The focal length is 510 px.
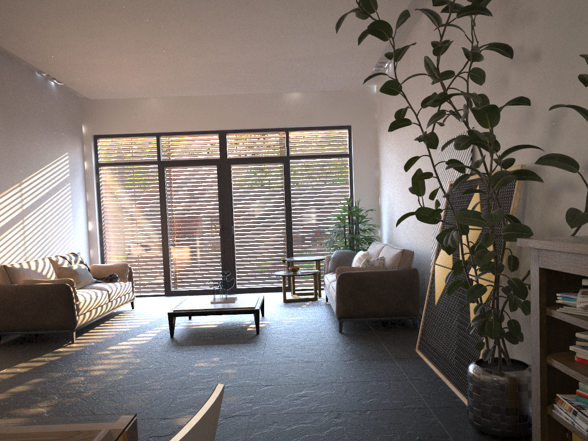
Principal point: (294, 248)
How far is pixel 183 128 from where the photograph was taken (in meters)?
8.87

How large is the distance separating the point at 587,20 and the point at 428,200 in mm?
3229

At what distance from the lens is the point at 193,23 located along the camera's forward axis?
17.8ft

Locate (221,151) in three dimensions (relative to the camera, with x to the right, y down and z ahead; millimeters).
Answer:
(-1276, -1710, 9001)

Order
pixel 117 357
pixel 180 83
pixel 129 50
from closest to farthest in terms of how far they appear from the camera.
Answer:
pixel 117 357, pixel 129 50, pixel 180 83

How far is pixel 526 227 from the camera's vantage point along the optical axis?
253 cm

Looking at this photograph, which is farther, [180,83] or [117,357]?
[180,83]

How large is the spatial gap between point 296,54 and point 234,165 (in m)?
2.94

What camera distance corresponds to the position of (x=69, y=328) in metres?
5.69

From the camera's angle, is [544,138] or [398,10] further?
[398,10]

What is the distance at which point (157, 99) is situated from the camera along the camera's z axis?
8.84 meters

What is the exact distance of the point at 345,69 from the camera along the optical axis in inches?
289

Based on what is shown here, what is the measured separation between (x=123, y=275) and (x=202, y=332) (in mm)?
2264

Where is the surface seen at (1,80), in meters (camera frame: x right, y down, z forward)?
(-3.68, -2.12, 6.39)

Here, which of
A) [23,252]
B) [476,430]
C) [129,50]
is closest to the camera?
[476,430]

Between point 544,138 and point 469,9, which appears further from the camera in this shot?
point 544,138

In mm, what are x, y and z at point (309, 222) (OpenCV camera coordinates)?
(284, -468, 9156)

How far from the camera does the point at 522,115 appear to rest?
3385mm

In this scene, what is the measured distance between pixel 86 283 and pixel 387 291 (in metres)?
4.10

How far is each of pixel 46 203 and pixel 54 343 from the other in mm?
2572

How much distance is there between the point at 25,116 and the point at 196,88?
249 cm

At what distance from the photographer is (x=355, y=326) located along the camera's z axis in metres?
6.04

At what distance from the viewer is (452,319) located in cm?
405
